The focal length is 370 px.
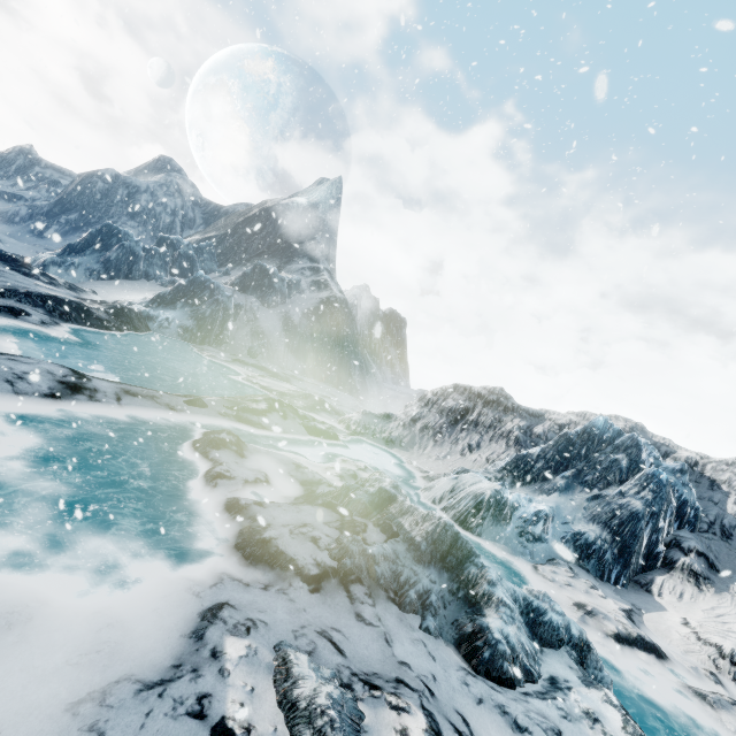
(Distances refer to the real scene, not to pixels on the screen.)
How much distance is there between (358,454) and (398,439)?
404 cm

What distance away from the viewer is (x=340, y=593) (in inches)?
199

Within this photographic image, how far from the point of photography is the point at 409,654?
4496 mm

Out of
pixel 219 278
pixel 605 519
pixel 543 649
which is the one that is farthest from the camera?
pixel 219 278

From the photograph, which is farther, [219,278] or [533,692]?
[219,278]

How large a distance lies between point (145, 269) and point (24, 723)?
46.2 m

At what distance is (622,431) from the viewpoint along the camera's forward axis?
1617 centimetres

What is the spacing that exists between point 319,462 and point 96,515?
6764 mm

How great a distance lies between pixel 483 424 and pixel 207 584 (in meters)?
17.3

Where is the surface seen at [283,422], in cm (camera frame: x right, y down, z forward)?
(-312, 202, 1358)

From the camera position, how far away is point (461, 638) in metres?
5.16

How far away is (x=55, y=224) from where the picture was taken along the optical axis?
6756 cm

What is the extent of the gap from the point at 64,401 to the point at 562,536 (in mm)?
13942

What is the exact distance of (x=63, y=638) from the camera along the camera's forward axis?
3.25m

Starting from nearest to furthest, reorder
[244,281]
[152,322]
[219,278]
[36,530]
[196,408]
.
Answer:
[36,530]
[196,408]
[152,322]
[244,281]
[219,278]

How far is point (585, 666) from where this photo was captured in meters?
5.74

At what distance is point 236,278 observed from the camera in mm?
40188

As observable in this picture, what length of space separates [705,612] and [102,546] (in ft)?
45.3

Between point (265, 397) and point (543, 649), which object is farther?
point (265, 397)

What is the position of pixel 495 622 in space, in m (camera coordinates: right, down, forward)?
(1.82, 3.66, 5.28)

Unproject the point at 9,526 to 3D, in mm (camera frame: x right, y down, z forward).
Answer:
(-4380, 1934, 4500)

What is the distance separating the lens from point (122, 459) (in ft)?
23.8

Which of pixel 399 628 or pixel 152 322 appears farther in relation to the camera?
pixel 152 322
